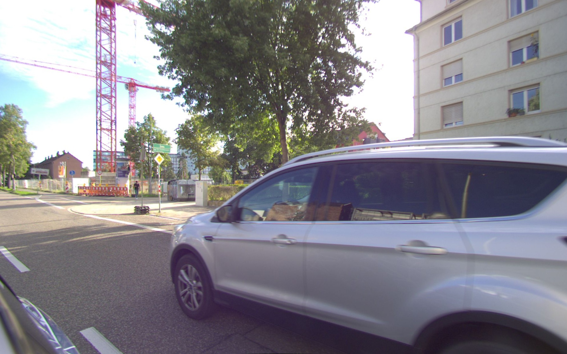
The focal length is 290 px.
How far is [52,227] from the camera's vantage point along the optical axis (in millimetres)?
9468

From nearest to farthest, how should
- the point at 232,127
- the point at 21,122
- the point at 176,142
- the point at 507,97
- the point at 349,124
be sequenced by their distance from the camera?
the point at 349,124 < the point at 232,127 < the point at 507,97 < the point at 176,142 < the point at 21,122

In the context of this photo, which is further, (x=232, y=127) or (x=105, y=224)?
(x=232, y=127)

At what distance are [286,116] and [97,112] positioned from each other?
38902 mm

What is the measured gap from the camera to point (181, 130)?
87.8 ft

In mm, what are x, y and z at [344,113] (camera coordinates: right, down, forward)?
(2556, -2372, 11458)

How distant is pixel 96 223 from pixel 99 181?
107 feet

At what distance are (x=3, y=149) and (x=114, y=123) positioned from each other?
99.7ft

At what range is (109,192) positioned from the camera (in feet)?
107

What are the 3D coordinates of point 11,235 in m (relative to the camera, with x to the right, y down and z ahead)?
(-7.59, 1.63, 8.35)

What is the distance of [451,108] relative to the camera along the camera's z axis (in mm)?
21569

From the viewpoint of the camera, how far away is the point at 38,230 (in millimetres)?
8997

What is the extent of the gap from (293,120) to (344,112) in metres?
2.01

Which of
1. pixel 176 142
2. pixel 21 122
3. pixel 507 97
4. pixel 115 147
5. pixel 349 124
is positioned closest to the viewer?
pixel 349 124

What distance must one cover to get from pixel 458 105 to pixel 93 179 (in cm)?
3661

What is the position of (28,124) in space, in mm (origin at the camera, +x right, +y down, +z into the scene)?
(-52562, -10428, 61807)

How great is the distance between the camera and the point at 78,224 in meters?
9.83

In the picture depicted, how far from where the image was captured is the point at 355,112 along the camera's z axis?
1078 cm

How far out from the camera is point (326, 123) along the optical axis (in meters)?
12.6

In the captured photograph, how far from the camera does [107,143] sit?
42.0 m

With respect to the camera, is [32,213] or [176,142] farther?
[176,142]

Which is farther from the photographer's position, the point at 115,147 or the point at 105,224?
the point at 115,147

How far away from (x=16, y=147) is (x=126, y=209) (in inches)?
2447
